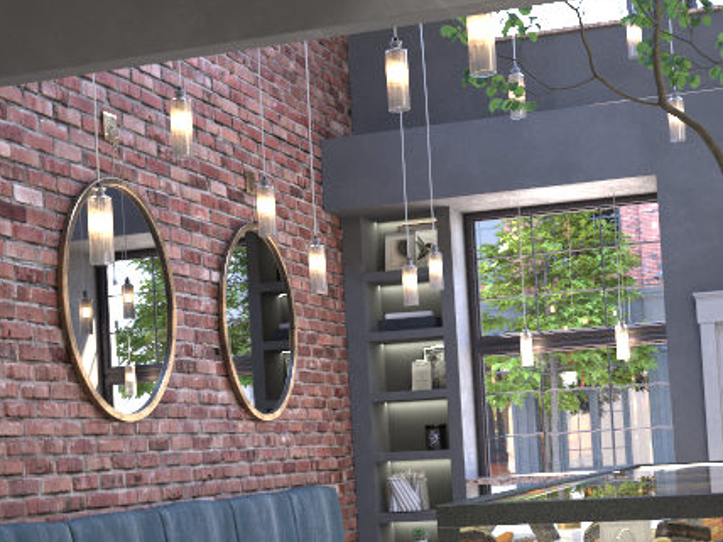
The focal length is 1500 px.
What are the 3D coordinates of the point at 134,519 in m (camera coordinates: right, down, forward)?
(-1.05, 1.15, 6.86)

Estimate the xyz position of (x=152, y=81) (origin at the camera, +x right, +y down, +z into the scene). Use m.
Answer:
(-1.09, -0.98, 7.90)

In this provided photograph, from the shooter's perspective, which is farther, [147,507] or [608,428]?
[608,428]

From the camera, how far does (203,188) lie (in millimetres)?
8425

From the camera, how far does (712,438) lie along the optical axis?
30.7 ft

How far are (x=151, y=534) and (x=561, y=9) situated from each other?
5611mm

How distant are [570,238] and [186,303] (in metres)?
3.52

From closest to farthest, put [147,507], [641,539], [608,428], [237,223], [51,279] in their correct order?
[641,539], [51,279], [147,507], [237,223], [608,428]

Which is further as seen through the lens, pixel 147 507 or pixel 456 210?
pixel 456 210

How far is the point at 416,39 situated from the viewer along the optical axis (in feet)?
36.3

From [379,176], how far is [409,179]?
0.22 metres

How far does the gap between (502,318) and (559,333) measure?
0.43m

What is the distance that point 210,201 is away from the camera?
27.8ft

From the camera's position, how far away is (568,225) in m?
10.6

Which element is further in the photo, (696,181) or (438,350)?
(438,350)

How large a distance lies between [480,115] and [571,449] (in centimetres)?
247

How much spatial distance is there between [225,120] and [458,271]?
244cm

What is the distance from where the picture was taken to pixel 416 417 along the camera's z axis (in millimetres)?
10793

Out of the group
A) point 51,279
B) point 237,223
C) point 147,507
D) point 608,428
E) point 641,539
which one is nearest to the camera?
point 641,539

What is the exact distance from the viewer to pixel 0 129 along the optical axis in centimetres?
639

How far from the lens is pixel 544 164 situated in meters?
9.91

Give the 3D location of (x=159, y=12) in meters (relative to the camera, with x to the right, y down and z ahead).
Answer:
(-0.56, -0.71, 4.20)

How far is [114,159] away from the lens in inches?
291
